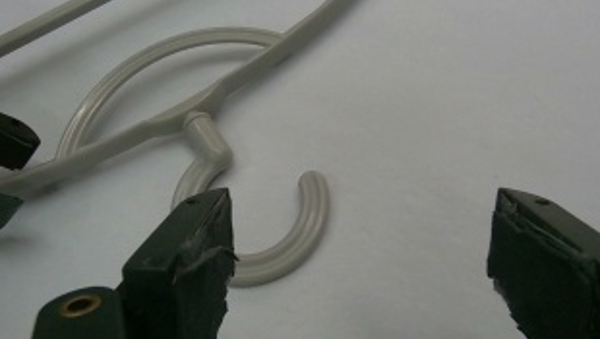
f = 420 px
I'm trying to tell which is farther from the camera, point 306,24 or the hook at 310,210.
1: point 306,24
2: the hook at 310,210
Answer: 1
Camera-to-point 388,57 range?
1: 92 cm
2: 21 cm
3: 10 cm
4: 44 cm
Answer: 2
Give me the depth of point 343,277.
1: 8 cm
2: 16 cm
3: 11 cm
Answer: 2
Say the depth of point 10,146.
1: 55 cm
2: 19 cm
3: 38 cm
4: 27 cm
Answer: 2
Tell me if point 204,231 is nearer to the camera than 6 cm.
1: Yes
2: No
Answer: 2
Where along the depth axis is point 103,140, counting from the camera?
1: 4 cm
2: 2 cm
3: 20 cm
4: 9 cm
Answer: 3
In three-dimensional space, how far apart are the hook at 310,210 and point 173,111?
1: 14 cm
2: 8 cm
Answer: 2
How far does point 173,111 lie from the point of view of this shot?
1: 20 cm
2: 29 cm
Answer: 1
